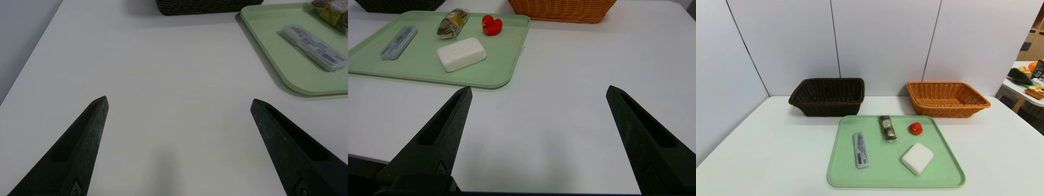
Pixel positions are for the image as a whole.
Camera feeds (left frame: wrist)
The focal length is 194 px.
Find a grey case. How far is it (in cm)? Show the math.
Location: (314, 47)
Edges: (282, 27), (342, 68)
Size in the image = sqrt((342 - 282)^2 + (68 - 27)^2) = 73 px
True size ≈ 12.2 cm
Depth = focal length * true size / size in the image = 194 * 12.2 / 73 = 32.4 cm
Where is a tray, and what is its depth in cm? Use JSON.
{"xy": [290, 69], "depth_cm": 30.6}
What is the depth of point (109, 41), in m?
0.376
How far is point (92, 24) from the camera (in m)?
0.421
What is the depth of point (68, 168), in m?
0.071
